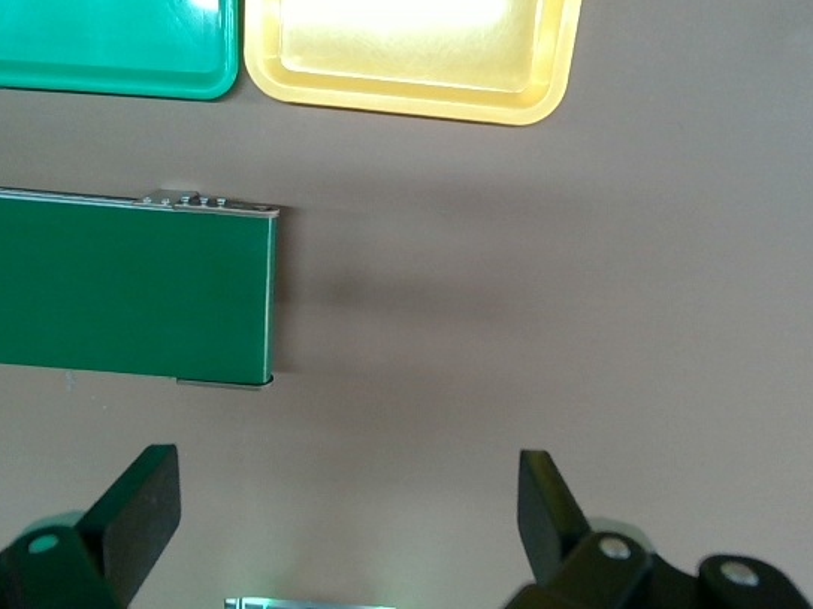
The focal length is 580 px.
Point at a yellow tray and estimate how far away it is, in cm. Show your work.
Location: (419, 100)
Opposite edges: (246, 3), (579, 9)
Apparent span = sqrt((579 - 246)^2 + (9 - 3)^2) = 333 px
Actual span: about 26.7 cm
Depth = focal length * actual span / apparent span = 580 * 26.7 / 333 = 46.5 cm
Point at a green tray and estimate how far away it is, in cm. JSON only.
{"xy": [76, 79], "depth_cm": 47.9}
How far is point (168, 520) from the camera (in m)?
0.144
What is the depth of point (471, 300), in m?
0.555
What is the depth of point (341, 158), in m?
0.518
